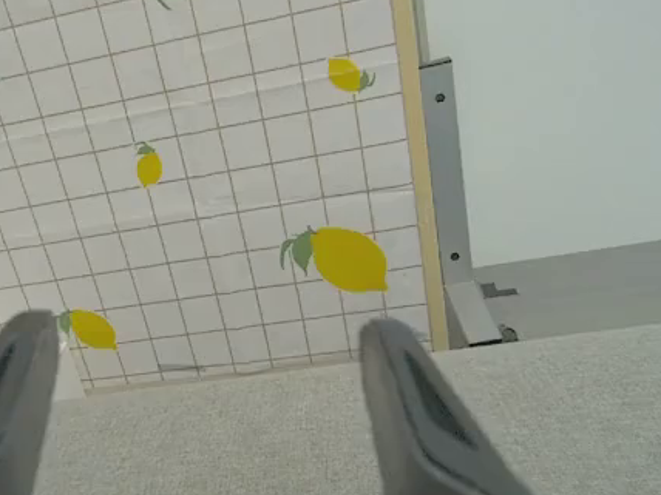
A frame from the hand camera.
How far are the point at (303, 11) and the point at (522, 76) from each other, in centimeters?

34.2 cm

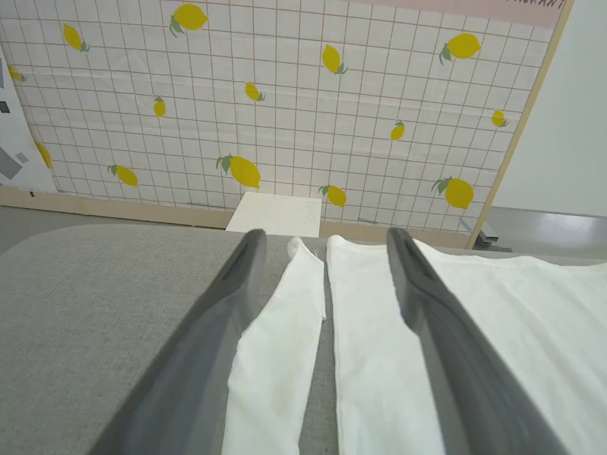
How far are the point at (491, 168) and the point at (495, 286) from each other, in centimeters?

60.3 cm

